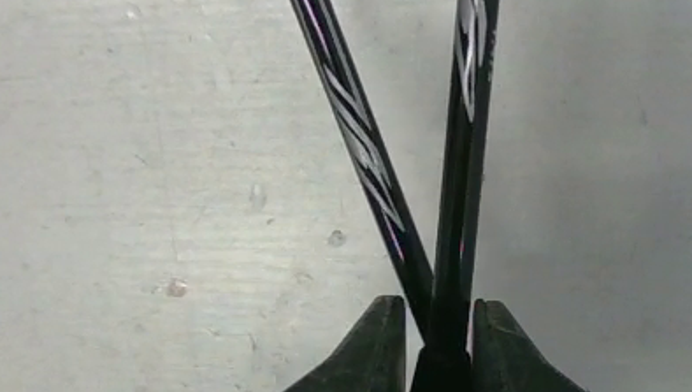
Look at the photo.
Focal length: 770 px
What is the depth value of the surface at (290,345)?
19.4 centimetres
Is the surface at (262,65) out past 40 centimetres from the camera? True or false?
false
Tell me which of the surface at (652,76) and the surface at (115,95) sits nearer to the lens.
the surface at (652,76)
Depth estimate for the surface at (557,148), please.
17.0 centimetres
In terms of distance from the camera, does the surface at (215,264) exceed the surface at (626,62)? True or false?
true
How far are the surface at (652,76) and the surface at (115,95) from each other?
12.4 centimetres
